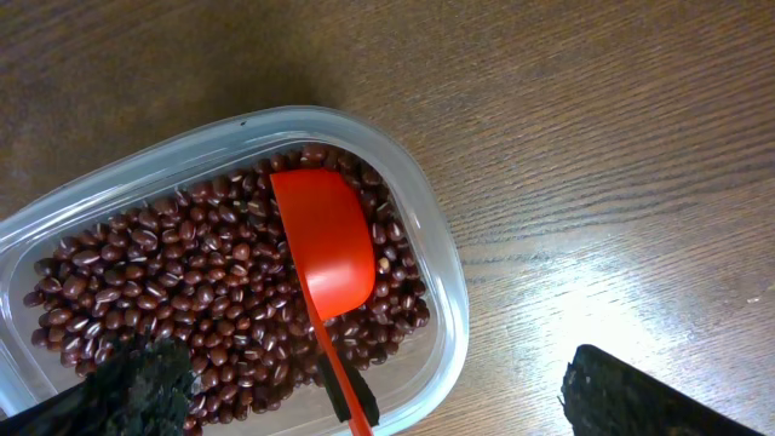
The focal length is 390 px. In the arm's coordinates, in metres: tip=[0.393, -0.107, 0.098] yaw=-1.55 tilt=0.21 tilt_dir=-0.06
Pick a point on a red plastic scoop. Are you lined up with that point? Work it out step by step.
Red plastic scoop: pixel (323, 222)
Where the gripper would land: (381, 276)
Gap right in the image: about -0.021 m
Gap up in the image: about 0.022 m
Image right, in the arm's axes = (cos(yaw), sin(yaw)) = (cos(-1.55), sin(-1.55)) = (0.021, -1.000)
Image up, in the arm's axes = (-sin(yaw), cos(yaw)) = (1.000, 0.021)
Move = gap right * image right + gap up * image up = -0.021 * (0.021, -1.000) + 0.022 * (1.000, 0.021) = (0.022, 0.021) m
Target = tip + move = (0.393, -0.107) + (0.022, 0.021) = (0.415, -0.086) m
Length of the move = sqrt(0.022^2 + 0.021^2) = 0.030 m
Lined up (within 0.02 m)? 0.030 >= 0.02, so no
